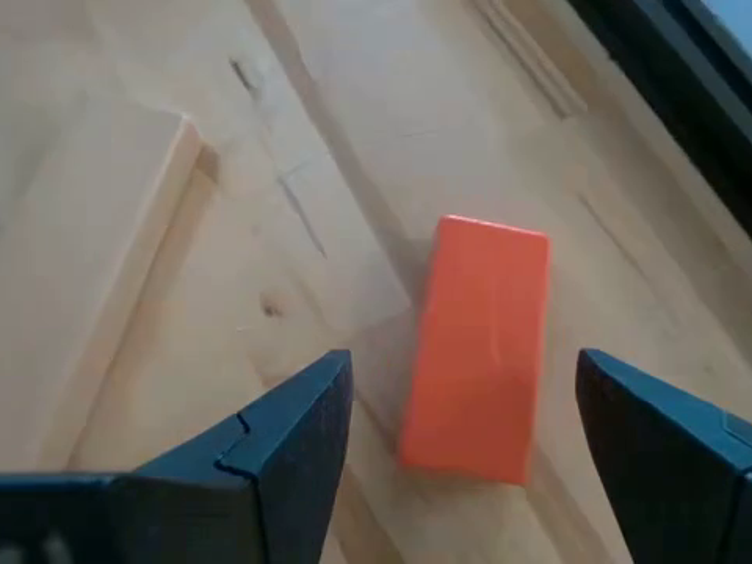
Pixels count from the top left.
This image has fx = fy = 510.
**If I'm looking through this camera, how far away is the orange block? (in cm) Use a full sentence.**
The orange block has a depth from the camera of 11.5 centimetres.

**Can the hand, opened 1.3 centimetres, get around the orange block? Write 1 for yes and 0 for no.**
0

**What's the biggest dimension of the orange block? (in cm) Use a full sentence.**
The longest visible dimension of the orange block is 5.9 centimetres.

